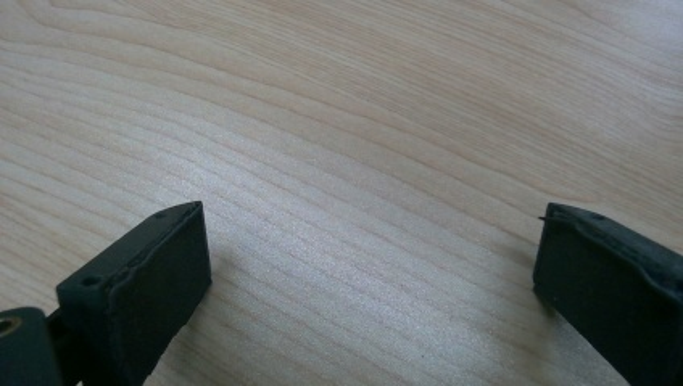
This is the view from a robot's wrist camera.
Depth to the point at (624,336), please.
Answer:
64 mm
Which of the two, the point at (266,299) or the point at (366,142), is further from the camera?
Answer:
The point at (366,142)
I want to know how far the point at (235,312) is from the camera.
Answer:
98 mm
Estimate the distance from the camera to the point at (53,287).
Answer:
100 mm
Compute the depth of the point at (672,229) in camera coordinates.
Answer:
108 mm
